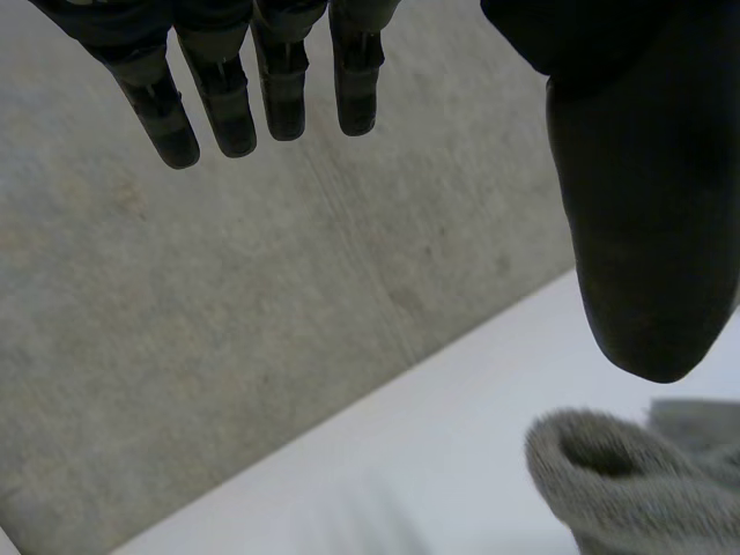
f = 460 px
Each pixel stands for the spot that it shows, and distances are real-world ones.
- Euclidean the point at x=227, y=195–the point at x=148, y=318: 19.6 cm
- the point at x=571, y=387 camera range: 51.5 cm
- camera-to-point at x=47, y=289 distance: 56.7 cm
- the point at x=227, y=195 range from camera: 62.5 cm
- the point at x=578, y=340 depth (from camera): 59.2 cm
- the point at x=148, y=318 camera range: 60.4 cm
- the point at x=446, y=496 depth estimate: 44.8 cm
